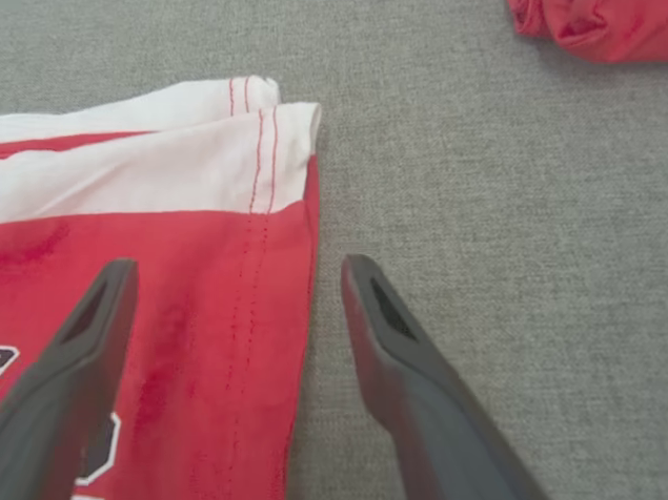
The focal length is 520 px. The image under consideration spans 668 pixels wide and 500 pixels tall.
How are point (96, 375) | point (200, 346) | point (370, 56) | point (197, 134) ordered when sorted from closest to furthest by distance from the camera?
point (96, 375) → point (200, 346) → point (197, 134) → point (370, 56)

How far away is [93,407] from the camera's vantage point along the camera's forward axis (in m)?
0.08

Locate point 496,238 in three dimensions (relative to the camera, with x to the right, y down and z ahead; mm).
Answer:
(42, -3, 146)

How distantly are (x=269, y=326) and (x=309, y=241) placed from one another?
0.03 m

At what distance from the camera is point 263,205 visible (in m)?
0.15

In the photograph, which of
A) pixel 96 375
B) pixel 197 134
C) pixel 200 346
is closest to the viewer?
pixel 96 375

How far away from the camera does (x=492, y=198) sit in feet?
0.50

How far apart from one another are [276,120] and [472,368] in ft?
0.29

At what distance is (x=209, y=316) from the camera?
0.13 metres

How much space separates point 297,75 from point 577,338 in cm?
12.2

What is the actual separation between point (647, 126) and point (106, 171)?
16.0cm

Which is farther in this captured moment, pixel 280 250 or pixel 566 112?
pixel 566 112

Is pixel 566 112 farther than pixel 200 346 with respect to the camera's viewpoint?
Yes

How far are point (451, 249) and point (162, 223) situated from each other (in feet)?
0.27

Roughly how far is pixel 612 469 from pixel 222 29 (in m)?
0.19

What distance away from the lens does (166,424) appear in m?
0.12

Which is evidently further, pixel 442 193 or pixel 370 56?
pixel 370 56

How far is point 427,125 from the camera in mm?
168

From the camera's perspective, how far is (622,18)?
15.6 cm

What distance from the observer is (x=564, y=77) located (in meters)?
0.18

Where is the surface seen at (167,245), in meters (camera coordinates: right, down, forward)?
(-0.047, -0.001, 0.140)

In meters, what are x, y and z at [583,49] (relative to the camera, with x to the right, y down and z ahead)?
(0.071, -0.058, 0.161)

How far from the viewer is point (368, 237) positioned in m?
0.15
